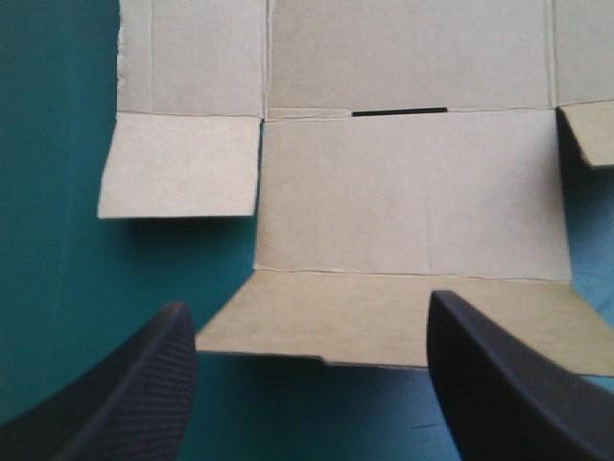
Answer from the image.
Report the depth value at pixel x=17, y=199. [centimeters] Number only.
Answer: 32.5
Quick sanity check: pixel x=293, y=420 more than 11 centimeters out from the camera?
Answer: Yes
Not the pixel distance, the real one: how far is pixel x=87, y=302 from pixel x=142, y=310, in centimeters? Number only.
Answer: 3.6
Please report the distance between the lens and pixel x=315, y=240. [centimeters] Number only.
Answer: 30.0
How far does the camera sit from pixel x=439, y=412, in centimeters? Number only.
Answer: 26.7
